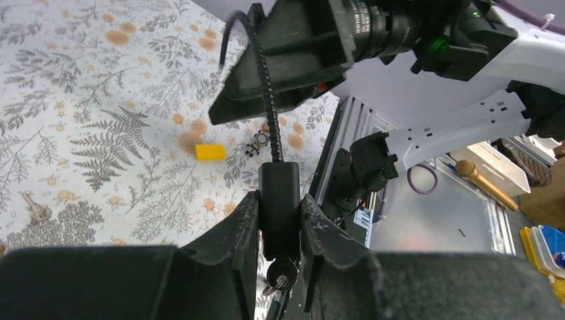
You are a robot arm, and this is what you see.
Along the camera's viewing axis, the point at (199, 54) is 625 millimetres out.
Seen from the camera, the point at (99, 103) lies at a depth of 466 millimetres.
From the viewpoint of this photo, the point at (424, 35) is 261 millimetres away.
